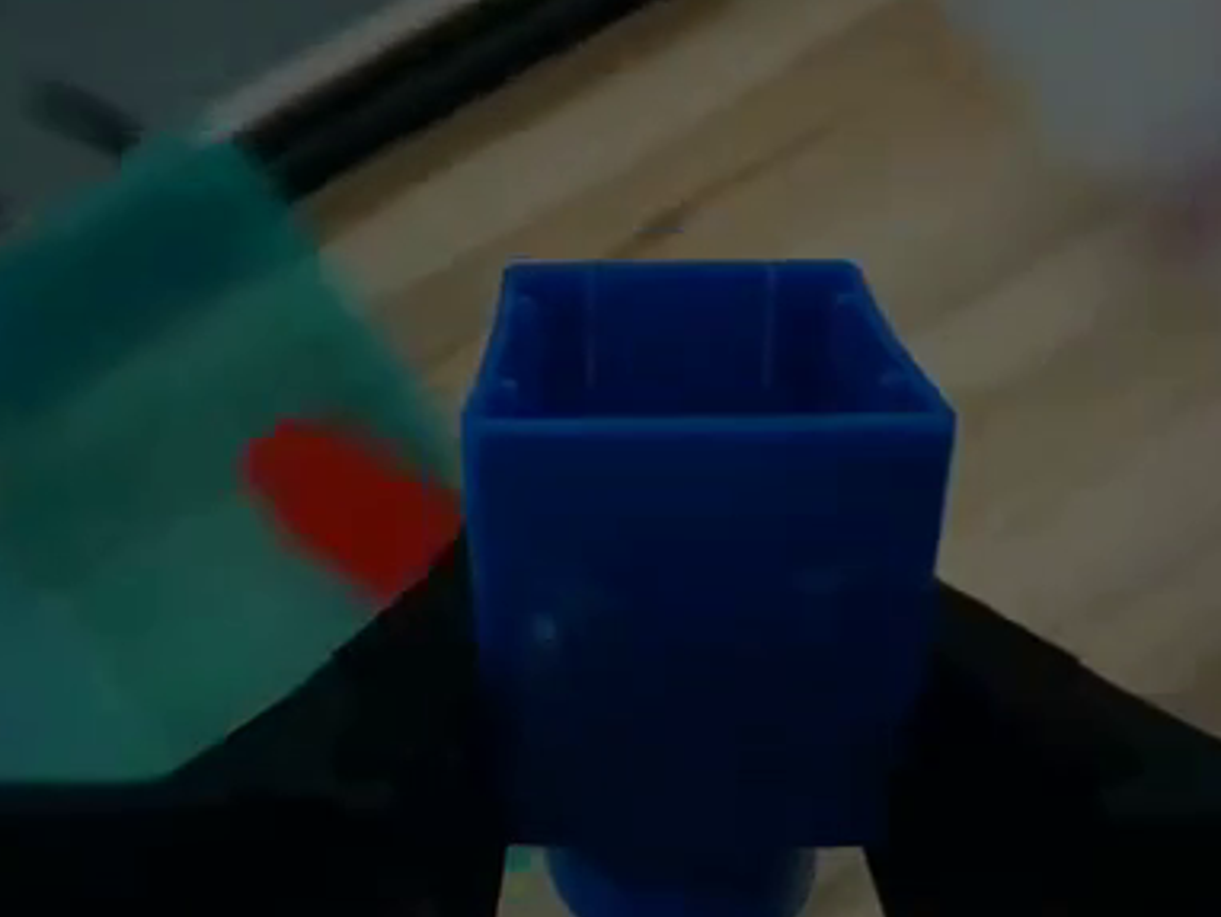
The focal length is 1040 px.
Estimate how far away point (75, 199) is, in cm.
24.3
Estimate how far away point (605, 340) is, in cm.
8.7
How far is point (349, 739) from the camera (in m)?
0.063
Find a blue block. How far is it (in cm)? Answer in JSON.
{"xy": [701, 576], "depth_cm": 6.9}
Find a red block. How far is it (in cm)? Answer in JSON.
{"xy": [343, 503], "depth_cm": 25.8}
